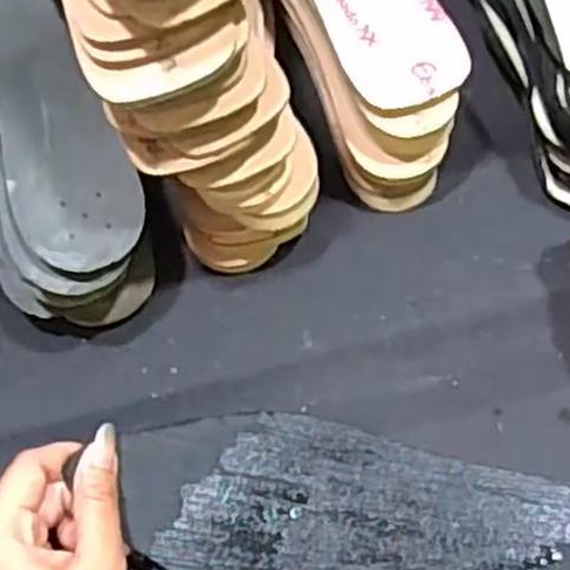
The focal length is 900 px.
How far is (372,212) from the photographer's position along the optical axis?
470 mm

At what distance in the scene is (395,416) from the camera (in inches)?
16.68

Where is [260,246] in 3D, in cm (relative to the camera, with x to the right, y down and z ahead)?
(-1.2, -1.9, 45.5)

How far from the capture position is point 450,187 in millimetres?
473

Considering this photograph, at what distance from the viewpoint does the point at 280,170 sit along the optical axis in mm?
418

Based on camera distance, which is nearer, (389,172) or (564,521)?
(564,521)

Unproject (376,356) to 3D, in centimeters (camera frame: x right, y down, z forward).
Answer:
(4.5, 3.5, 44.0)

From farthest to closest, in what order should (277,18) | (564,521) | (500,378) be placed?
1. (277,18)
2. (500,378)
3. (564,521)

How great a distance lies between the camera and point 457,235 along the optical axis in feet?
1.510

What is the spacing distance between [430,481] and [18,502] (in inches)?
6.87

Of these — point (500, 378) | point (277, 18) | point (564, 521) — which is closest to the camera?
point (564, 521)

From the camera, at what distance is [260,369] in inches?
17.52

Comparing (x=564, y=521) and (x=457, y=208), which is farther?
(x=457, y=208)

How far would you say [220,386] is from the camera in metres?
0.444

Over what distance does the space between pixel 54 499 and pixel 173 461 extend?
5.2 centimetres

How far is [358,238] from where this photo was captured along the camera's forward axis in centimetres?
46.4

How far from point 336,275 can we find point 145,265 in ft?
0.318

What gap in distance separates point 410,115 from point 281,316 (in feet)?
0.385

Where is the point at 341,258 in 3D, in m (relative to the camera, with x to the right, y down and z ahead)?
(0.029, -0.014, 0.460)

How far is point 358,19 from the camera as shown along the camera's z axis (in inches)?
17.44

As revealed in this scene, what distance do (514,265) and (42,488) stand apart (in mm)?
245

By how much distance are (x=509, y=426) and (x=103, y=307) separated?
0.672 ft
